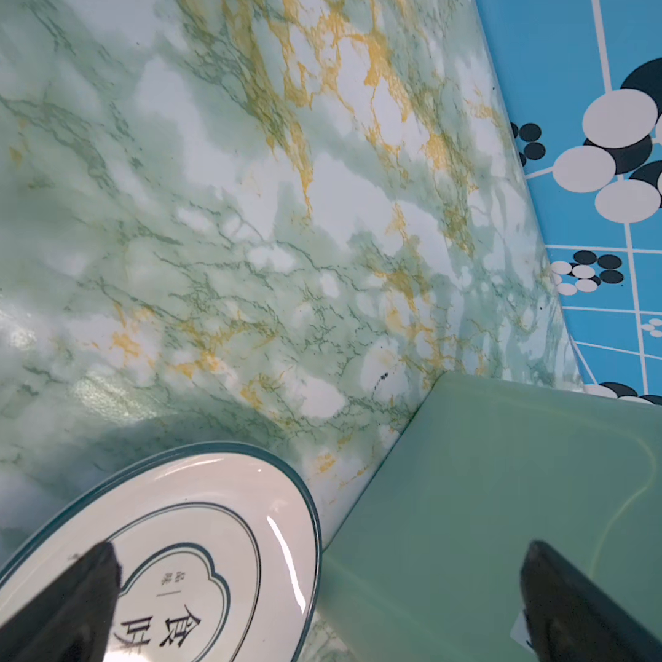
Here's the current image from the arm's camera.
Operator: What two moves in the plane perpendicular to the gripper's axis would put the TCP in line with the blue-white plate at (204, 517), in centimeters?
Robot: Left: 5.6 cm and down: 9.0 cm.
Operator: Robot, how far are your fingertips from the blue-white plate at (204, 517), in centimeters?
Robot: About 13.7 cm.
